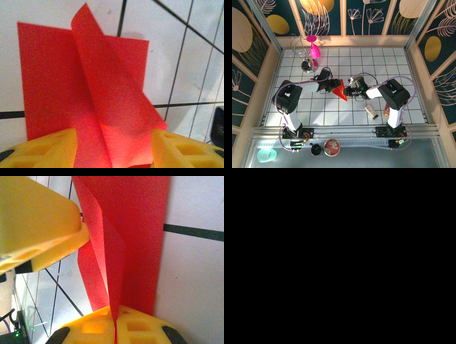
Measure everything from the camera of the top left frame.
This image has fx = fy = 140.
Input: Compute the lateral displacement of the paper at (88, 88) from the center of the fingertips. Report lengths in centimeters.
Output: Left: 1.8 cm
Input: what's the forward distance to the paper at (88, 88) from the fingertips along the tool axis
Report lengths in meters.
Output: Approximately 0.018 m
